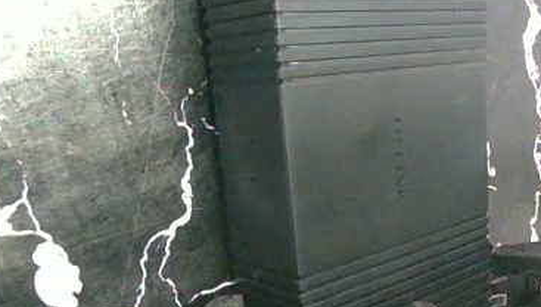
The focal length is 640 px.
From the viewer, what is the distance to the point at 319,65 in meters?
0.129

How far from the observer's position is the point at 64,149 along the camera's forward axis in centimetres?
12.7

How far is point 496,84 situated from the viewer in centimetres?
20.5

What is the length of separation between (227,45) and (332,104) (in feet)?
0.079

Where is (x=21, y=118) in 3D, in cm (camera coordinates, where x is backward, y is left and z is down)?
(-12.2, 4.5, -0.6)

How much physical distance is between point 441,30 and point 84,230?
0.293 feet

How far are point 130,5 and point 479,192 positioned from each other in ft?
0.308

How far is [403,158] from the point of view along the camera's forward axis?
14.4 centimetres

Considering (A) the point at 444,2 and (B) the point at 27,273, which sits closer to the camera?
(B) the point at 27,273

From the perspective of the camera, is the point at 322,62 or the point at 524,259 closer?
the point at 322,62

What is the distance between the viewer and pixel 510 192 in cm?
21.5

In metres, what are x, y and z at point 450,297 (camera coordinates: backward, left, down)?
(-0.157, -0.046, 0.037)

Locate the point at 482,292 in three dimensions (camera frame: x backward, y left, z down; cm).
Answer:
(-16.4, -5.7, 3.7)

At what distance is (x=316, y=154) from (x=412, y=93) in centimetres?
3.0

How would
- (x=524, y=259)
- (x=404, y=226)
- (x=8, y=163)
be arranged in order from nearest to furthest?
(x=8, y=163) < (x=404, y=226) < (x=524, y=259)

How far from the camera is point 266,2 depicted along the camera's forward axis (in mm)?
124

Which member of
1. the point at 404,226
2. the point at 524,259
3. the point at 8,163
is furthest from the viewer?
the point at 524,259

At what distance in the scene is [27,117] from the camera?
4.83 inches

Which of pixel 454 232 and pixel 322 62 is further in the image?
pixel 454 232

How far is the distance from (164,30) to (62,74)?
23 millimetres

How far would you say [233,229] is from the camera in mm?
144

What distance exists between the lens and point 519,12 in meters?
0.210

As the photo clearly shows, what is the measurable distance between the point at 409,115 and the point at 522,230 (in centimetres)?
10.3
